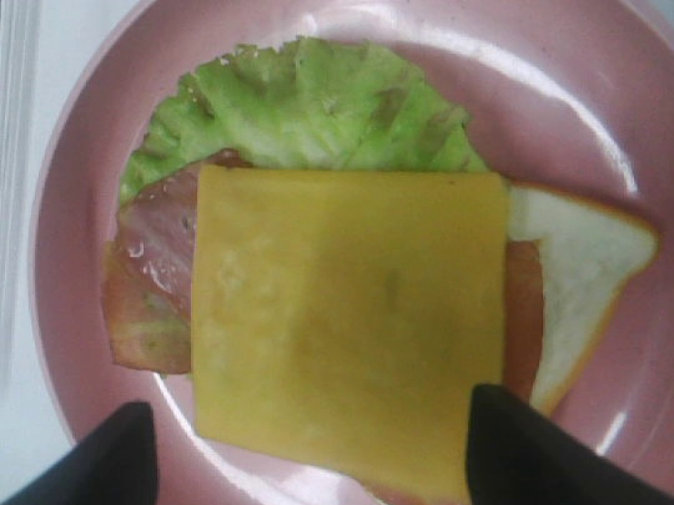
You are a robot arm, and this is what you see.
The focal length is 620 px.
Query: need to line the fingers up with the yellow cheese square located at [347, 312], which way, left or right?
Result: I'm going with right.
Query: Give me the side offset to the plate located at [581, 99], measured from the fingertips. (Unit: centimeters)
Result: Looks like 7 cm to the right.
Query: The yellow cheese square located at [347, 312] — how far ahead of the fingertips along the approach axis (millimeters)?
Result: 43 mm ahead.
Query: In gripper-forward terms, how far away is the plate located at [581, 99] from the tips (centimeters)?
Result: Approx. 6 cm.
